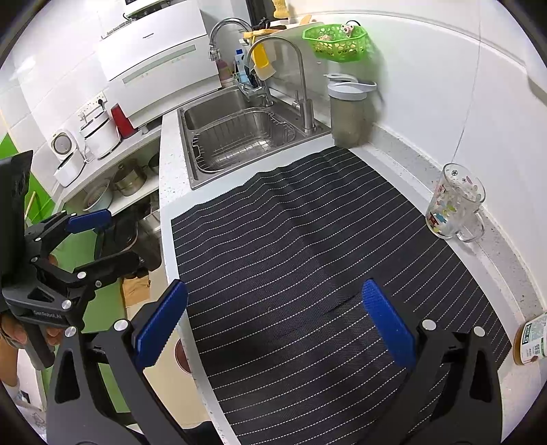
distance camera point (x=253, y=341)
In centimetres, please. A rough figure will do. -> Estimated at 26 cm.
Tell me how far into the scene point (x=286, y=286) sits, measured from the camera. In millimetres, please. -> 300 mm.
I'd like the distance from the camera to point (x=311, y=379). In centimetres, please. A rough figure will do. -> Somewhere near 21 cm.
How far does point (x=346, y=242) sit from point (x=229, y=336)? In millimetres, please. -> Best guess: 231 mm.
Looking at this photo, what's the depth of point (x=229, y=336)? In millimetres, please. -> Close to 266 mm.
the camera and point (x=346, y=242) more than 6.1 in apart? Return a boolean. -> True
